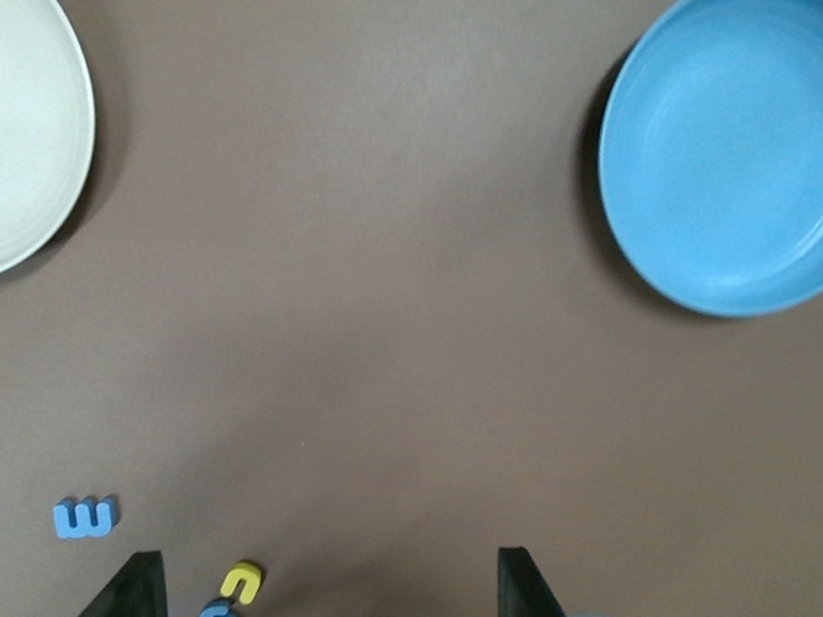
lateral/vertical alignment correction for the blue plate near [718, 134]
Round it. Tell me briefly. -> Go 23 cm to the right and 17 cm up.
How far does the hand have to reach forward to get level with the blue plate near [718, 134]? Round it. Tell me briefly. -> Something like 21 cm.
